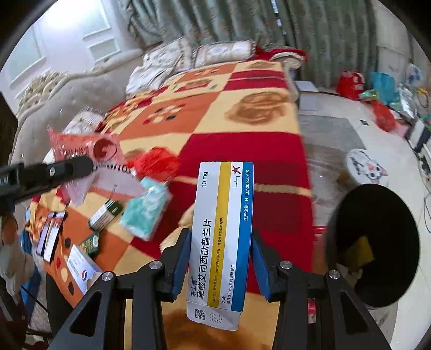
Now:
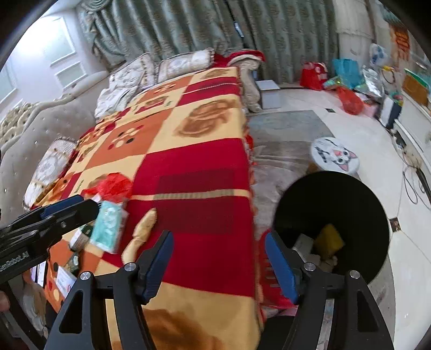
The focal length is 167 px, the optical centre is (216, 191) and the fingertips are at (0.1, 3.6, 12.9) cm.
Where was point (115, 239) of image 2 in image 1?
[154, 224]
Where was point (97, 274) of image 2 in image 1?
[120, 272]
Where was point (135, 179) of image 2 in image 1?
[180, 159]
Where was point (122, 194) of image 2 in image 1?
[166, 173]
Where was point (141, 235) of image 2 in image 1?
[190, 223]
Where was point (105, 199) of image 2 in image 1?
[146, 176]
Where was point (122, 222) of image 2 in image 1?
[164, 206]
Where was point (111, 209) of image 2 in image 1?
[154, 189]
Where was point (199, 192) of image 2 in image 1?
[259, 183]
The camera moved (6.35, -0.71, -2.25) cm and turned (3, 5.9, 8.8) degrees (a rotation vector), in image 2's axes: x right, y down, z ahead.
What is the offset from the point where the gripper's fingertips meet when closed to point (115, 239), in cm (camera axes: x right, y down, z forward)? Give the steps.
Match in image 1: (154, 224)
Lens distortion: too large to triangulate
Estimated depth ≈ 22.0 cm
Right of the camera ≈ -15.9 cm
Down from the camera ≈ 7.5 cm
Offset = (right, down, depth) − fingertips = (-15.9, 7.5, 22.0) − (0.1, 3.6, 12.9) = (-16.0, 3.9, 9.1) cm
If I closed now, would that point be between the fingertips? no
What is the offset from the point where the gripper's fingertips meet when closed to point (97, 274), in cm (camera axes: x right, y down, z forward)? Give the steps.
Match in image 1: (120, 272)
Lens distortion: too large to triangulate
Estimated depth ≈ 19.9 cm
Right of the camera ≈ -19.8 cm
Down from the camera ≈ 13.8 cm
Offset = (right, down, depth) − fingertips = (-19.8, 13.8, 19.9) − (0.1, 3.6, 12.9) = (-19.9, 10.2, 7.0) cm
If I closed now, would that point be between the fingertips? no
